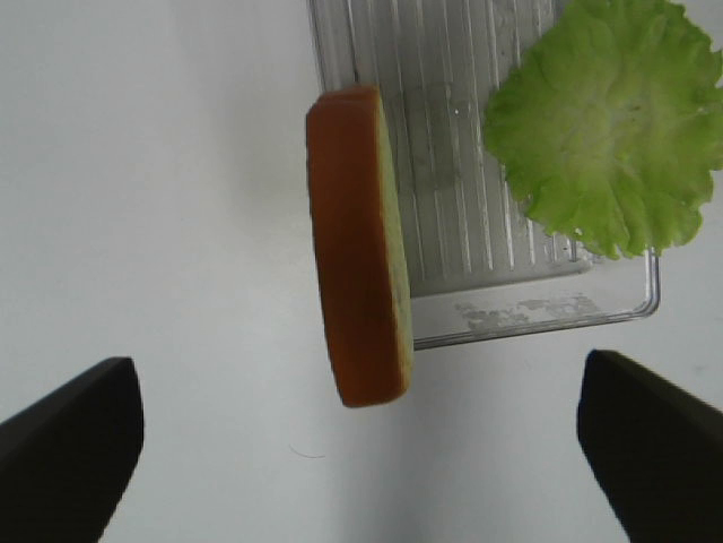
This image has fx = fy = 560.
If you want to line up with the lettuce at (603, 129), is it a left or a right move?
right
What is the remaining forward travel for the fingers to reach the lettuce at (603, 129)? A rough figure will do. Say it as you would aloud.
fifteen centimetres
The lettuce at (603, 129): how far above or below the gripper axis, as the wrist camera sees it? A rough figure will do. Say it as you would aloud.
up: three centimetres
